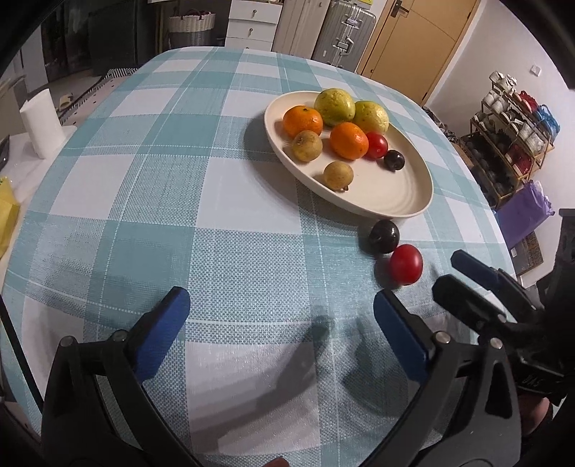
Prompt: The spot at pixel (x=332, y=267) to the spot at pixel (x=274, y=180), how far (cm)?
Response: 8.6cm.

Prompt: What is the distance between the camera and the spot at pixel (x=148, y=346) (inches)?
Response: 2.5in.

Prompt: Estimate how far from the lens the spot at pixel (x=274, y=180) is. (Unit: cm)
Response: 18.4cm.

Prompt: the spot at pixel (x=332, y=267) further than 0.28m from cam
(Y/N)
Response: N.

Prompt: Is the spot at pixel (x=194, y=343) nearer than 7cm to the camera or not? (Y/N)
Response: N.

